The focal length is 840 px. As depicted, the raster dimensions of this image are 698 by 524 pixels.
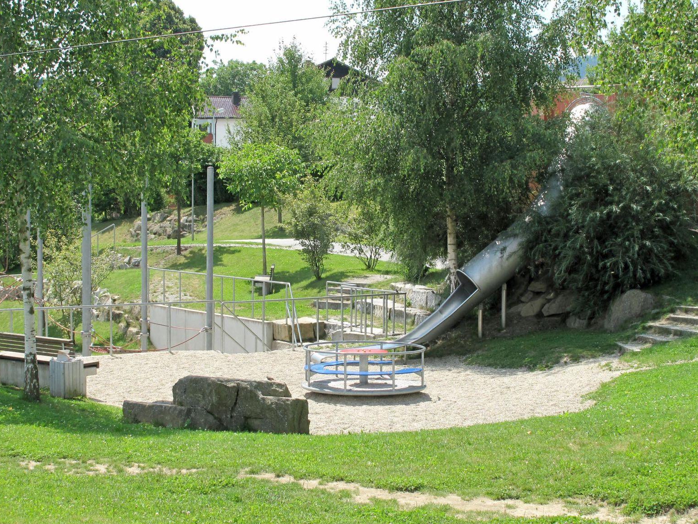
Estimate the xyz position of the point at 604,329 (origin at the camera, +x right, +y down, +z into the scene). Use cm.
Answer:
(530, 139, 1770)

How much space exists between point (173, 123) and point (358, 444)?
6.64 meters

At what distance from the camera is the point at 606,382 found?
13672 millimetres

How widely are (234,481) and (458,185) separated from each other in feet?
41.1

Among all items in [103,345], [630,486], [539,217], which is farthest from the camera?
[103,345]

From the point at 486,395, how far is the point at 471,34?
8.96 meters

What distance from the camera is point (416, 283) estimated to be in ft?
77.4

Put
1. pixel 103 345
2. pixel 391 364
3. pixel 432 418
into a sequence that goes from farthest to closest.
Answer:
pixel 103 345 > pixel 391 364 > pixel 432 418

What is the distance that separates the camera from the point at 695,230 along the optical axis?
19235 millimetres

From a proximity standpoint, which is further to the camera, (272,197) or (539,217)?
(272,197)

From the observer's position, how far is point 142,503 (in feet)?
23.8

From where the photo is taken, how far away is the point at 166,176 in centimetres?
1362

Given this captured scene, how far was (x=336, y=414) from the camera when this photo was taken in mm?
13347

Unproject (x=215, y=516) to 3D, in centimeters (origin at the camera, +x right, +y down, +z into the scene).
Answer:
(-109, 209, 694)

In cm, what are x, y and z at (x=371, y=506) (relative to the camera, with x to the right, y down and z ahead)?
(19, 210, 731)

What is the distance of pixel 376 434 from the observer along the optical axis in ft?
34.9

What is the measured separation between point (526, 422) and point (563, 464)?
8.11 feet

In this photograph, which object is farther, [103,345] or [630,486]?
[103,345]

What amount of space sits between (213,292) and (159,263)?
9728mm

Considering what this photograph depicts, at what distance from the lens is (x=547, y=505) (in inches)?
293

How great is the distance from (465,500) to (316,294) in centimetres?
2087

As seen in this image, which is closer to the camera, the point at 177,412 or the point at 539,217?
the point at 177,412

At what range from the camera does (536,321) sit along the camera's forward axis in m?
19.5
